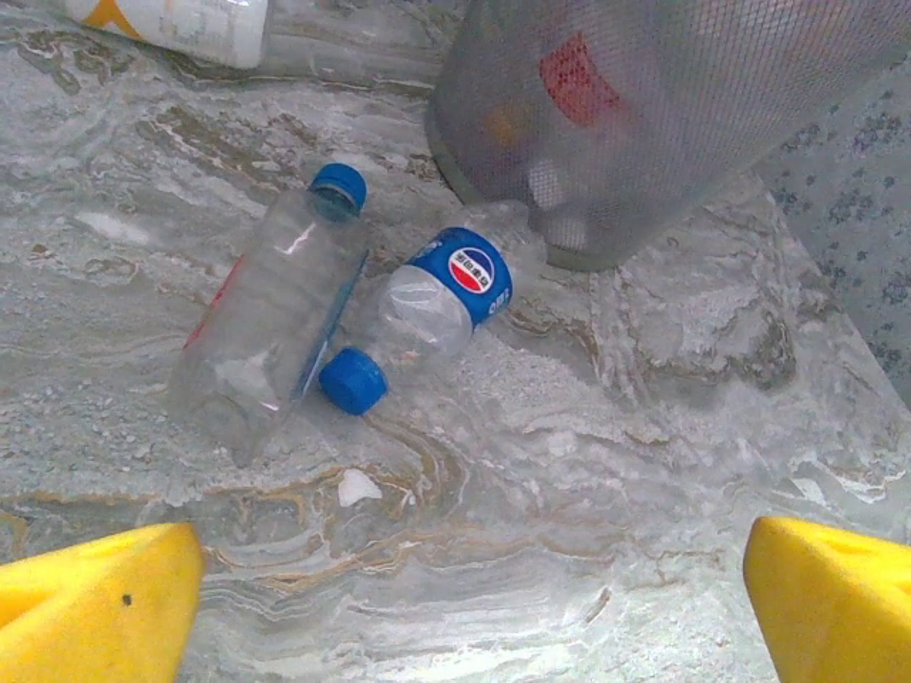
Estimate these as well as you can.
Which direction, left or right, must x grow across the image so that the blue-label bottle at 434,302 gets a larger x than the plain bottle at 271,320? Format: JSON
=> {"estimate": "right"}
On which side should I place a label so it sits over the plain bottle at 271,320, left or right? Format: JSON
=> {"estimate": "left"}
